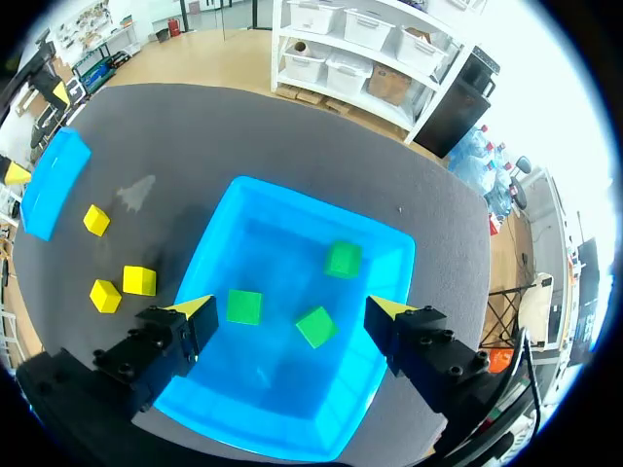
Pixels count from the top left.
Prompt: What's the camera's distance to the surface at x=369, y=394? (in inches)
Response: The depth is 4.5 inches.

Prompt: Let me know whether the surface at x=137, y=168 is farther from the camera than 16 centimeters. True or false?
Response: true

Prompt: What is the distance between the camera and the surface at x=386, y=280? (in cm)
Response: Roughly 17.1 centimeters.

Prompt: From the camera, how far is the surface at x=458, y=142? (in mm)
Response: Looks like 1087 millimeters.

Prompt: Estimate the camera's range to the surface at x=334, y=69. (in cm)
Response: The surface at x=334, y=69 sits about 100.6 centimeters away.

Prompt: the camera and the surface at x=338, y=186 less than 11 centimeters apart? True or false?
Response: false

